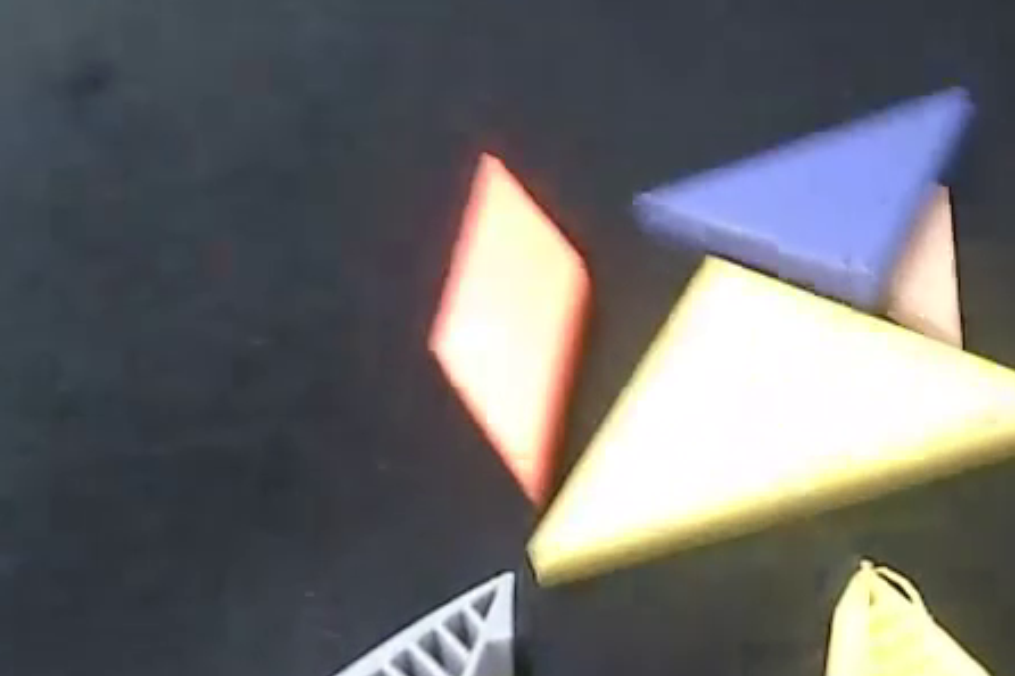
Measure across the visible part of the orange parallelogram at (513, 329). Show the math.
Real span ~ 3.2 cm
Edges: (438, 313), (580, 344)
Apparent span = sqrt((580 - 438)**2 + (344 - 313)**2) = 145 px
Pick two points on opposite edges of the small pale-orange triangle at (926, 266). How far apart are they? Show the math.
Real span ~ 1.2 cm
Edges: (892, 270), (953, 264)
Apparent span = sqrt((953 - 892)**2 + (270 - 264)**2) = 61 px
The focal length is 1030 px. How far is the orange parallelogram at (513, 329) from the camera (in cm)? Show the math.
Distance from the camera = focal length * real span / apparent span = 1030 * 3.2 / 145 = 22.7 cm
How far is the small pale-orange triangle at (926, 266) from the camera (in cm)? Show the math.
Distance from the camera = focal length * real span / apparent span = 1030 * 1.2 / 61 = 20.3 cm
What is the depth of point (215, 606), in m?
0.200
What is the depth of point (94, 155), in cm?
26.4
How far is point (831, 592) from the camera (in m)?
0.183
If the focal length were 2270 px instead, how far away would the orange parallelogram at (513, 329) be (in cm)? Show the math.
Distance from the camera = focal length * real span / apparent span = 2270 * 3.2 / 145 = 50.1 cm
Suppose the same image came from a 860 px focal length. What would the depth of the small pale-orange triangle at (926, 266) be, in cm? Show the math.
Distance from the camera = focal length * real span / apparent span = 860 * 1.2 / 61 = 16.9 cm
